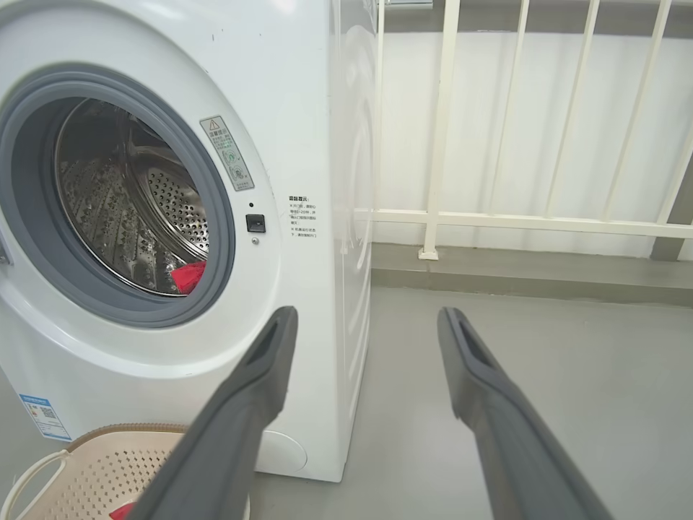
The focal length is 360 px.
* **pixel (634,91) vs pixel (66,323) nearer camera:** pixel (66,323)
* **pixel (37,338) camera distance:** 528 mm
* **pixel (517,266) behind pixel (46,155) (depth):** 701 mm
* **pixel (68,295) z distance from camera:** 509 mm
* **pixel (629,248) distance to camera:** 1245 mm
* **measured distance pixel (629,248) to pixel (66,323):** 1633 mm
